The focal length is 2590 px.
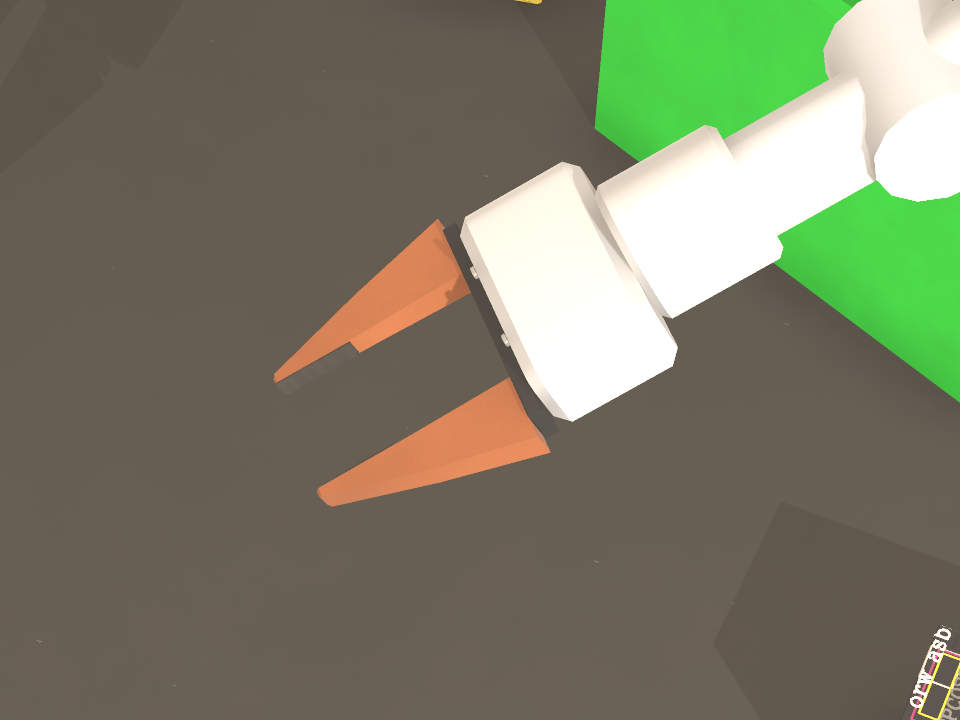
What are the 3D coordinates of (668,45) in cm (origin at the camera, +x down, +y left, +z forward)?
(-15.5, -9.3, 127.2)

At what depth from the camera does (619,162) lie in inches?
52.86

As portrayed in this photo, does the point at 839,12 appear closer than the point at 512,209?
No

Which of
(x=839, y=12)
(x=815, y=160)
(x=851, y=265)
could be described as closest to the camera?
(x=815, y=160)

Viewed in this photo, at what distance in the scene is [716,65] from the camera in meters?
1.25

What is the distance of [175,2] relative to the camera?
1.41 metres

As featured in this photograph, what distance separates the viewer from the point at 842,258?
1.25 m

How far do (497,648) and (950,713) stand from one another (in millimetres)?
206

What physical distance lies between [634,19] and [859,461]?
248mm

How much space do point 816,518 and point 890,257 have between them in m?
0.13

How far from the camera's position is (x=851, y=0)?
1.43 meters

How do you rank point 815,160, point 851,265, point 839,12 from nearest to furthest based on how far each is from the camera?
1. point 815,160
2. point 839,12
3. point 851,265

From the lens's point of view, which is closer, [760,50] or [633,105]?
[760,50]

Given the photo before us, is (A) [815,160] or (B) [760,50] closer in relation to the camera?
(A) [815,160]

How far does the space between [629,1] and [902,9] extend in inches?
14.04

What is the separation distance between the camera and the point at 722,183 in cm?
92.6

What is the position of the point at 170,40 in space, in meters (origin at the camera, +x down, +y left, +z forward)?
(-0.172, 0.167, 1.393)

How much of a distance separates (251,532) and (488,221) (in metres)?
0.27

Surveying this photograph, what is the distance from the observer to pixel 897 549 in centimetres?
118.2

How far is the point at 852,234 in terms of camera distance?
4.063ft

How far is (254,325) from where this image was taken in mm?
1260

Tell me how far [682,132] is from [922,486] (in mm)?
223

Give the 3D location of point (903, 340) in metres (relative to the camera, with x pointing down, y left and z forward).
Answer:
(-0.009, -0.205, 1.251)
